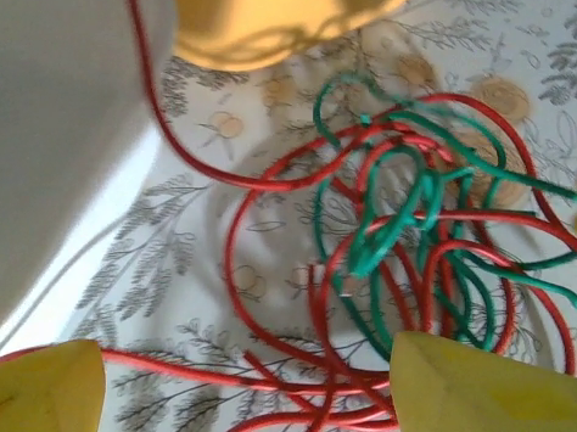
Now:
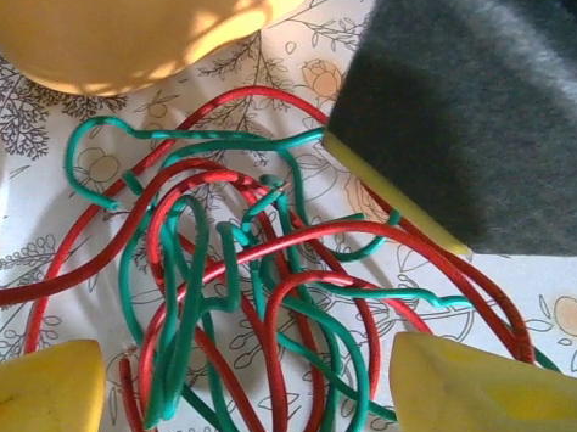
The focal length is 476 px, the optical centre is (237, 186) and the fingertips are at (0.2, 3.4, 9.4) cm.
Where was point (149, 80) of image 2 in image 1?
[270, 60]
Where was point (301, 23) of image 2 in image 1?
[396, 24]
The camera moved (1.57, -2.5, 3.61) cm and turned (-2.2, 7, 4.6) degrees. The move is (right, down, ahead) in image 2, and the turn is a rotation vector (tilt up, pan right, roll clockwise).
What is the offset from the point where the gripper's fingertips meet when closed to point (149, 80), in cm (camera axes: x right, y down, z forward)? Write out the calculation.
Same point in image 1: (270, 60)
Lens distortion: small
Without the rotation = (270, 60) rotated by (2.2, -7, -4.6) degrees = (201, 40)
Shift in x = 201 - 149 = 52 px
Pixels from centre = 201 - 237 = -36 px
Depth = (focal length * move right - pixels from centre * move ahead) / shift = (476 * 1.57 - (-36) * 3.61) / 52 = (747.32 - (-129.96)) / 52 = 877.28 / 52 = 16.9 cm
Right of the camera = (x - centre x) * depth / focal length = (149 - 237) * 16.9 / 476 = -3.1 cm
Down from the camera = (y - centre y) * depth / focal length = (80 - 186) * 16.9 / 476 = -3.8 cm
From the fingertips = (right, down, depth) - fingertips = (-3.1, -3.8, 16.9) - (0.2, 3.4, 9.4) = (-3.3, -7.2, 7.5) cm
Is that point where the fingertips would close? no
